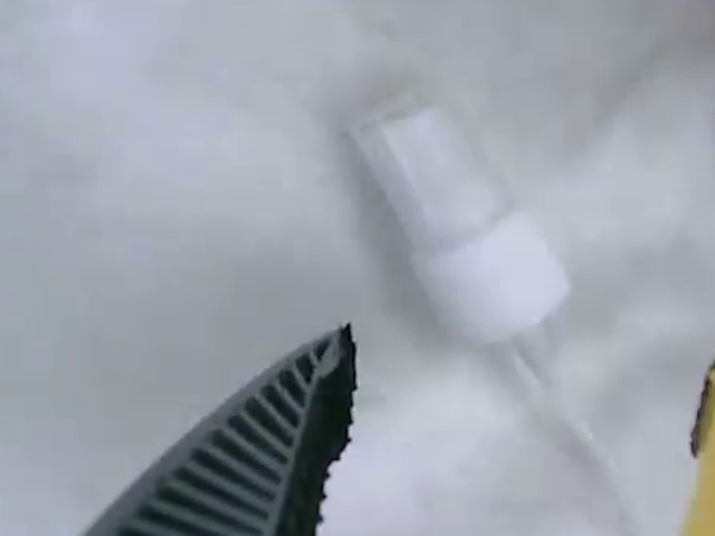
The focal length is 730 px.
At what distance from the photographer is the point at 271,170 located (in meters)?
0.138

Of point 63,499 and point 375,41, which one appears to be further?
point 63,499

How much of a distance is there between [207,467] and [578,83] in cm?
8.9

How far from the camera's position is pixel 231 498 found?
0.093 m

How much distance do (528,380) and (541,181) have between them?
0.041 meters

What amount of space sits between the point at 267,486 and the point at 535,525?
0.268 ft

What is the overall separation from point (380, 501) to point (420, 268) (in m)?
0.052

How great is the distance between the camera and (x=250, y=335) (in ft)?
0.486

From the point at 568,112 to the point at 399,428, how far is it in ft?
0.235

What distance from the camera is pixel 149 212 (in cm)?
14.3

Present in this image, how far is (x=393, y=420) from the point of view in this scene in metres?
0.151

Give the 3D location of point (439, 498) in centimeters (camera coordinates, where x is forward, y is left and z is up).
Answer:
(15.5, -1.7, -4.8)

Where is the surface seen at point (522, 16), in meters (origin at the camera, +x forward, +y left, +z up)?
(0.126, -0.029, 0.044)

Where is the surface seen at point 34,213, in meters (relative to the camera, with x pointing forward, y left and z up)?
(0.145, 0.062, 0.011)

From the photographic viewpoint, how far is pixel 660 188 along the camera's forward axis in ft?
0.433

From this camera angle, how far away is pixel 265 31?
0.131m

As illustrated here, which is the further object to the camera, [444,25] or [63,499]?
[63,499]

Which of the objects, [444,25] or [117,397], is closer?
[444,25]

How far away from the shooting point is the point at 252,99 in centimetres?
13.5

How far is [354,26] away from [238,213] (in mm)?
41

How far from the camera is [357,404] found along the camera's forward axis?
0.492ft
